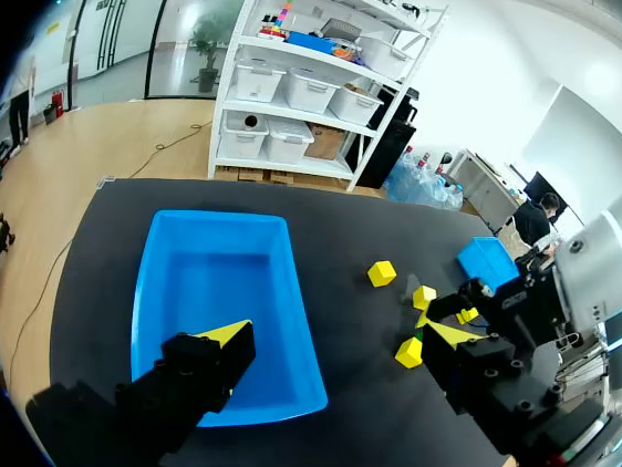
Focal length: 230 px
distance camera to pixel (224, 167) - 1532 mm
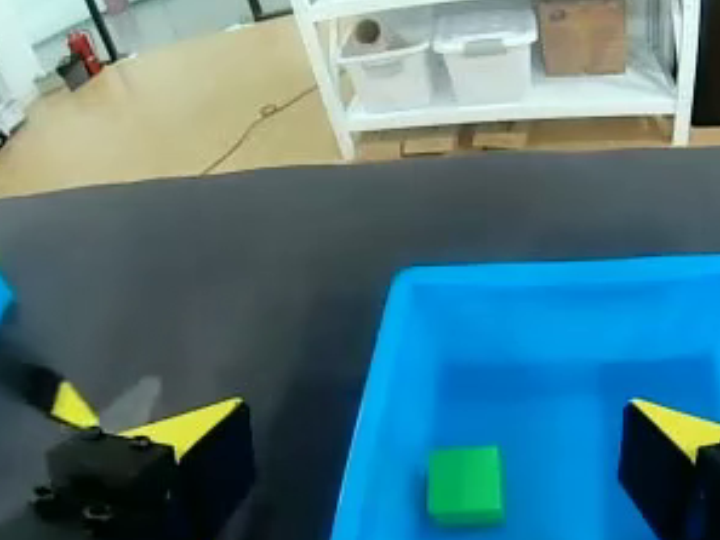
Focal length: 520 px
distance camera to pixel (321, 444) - 266 mm
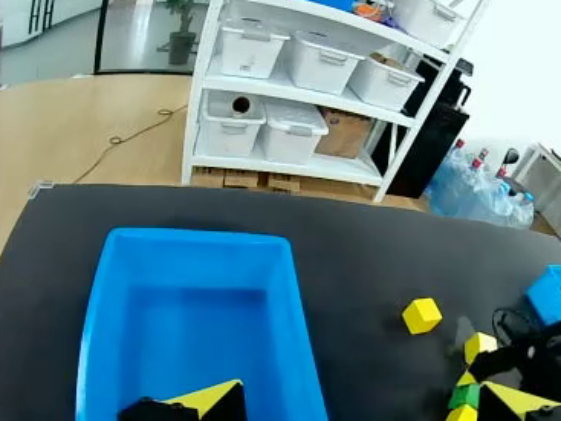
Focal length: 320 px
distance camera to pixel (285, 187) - 1691 mm
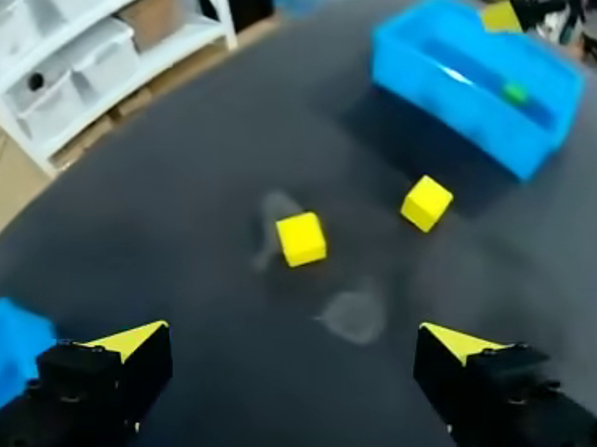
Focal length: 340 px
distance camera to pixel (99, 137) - 1310 mm
